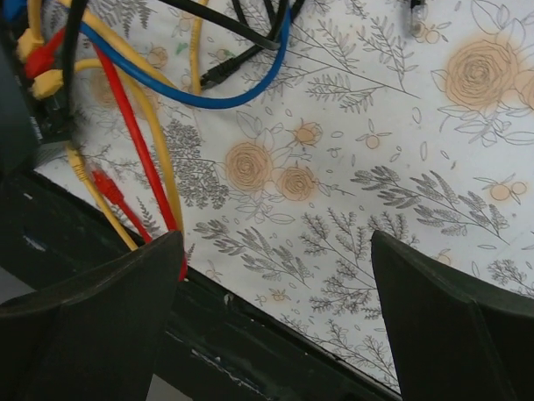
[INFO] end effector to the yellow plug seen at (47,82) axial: 14.4 cm.
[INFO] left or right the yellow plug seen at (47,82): Left.
